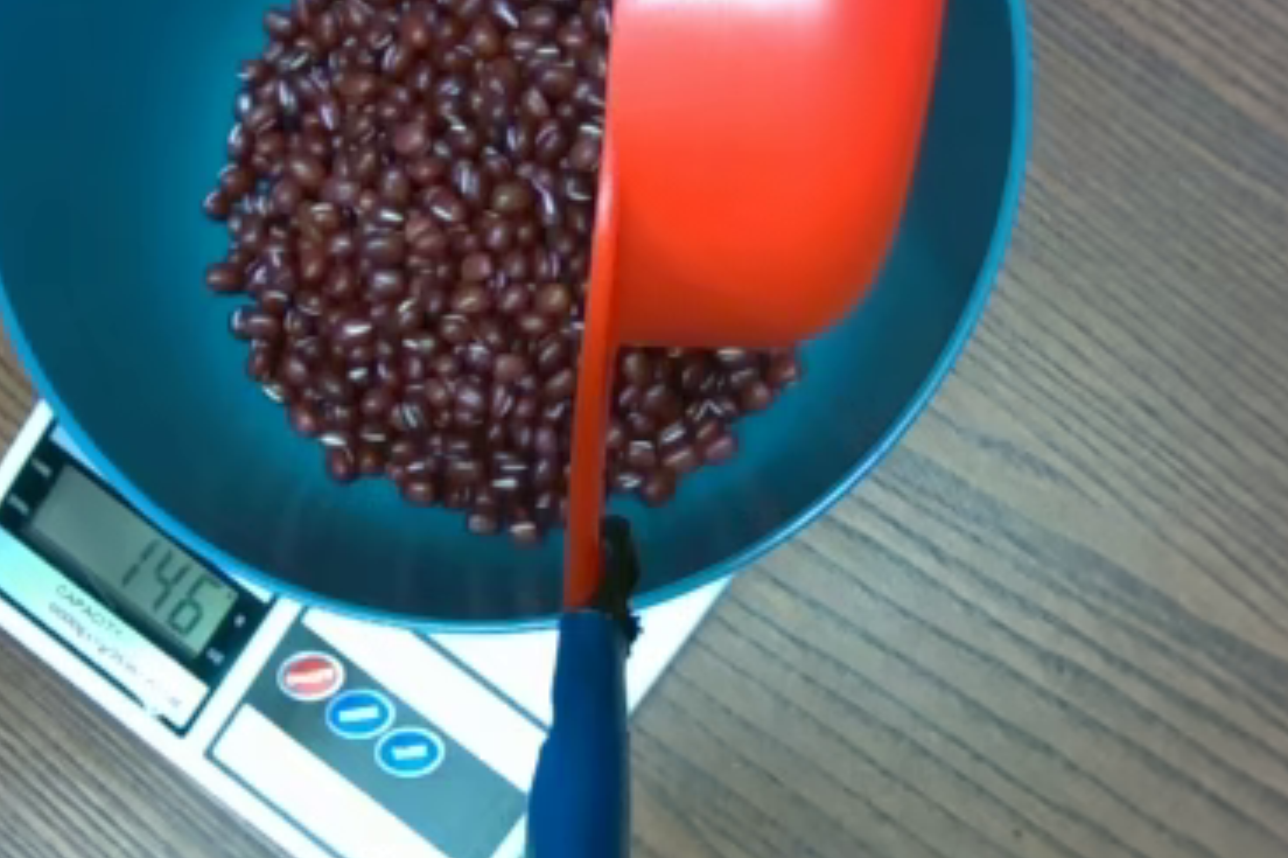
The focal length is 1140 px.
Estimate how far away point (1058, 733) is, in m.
0.266
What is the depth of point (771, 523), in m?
0.176
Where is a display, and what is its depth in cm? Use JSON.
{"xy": [166, 590], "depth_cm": 26.2}
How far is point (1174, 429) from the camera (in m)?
0.266
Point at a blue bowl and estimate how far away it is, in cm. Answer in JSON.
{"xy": [110, 36], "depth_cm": 20.2}
